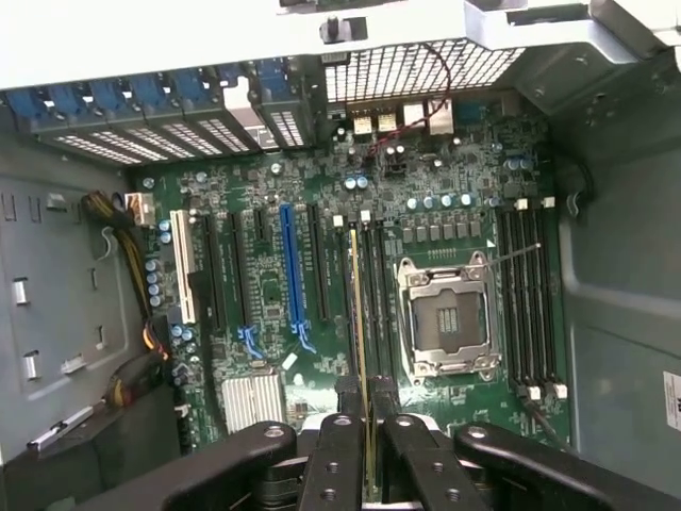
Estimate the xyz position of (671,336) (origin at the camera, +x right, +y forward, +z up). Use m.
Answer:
(0.178, 0.222, -0.041)

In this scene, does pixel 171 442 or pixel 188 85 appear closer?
pixel 188 85

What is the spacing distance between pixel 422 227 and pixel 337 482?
0.262 meters

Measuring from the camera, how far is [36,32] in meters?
0.173

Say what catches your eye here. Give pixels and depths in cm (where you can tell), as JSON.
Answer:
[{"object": "ram", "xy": [360, 309]}, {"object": "CPU socket", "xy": [447, 315], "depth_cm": 32.7}]

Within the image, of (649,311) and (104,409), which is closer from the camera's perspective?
(649,311)

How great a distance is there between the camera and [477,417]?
1.095 ft

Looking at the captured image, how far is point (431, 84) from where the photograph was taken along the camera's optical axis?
27.1 cm

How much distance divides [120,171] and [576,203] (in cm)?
34.0

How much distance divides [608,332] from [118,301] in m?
0.341

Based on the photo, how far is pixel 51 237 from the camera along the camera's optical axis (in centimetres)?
23.6

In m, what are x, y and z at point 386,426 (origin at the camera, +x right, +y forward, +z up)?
(0.012, 0.108, -0.043)

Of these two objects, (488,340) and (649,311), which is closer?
(649,311)

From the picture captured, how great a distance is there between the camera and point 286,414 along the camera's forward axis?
334 millimetres

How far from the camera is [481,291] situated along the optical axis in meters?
0.323

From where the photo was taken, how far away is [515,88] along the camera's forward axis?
294 millimetres

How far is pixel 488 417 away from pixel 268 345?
185 millimetres

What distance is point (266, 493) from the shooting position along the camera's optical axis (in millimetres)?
94
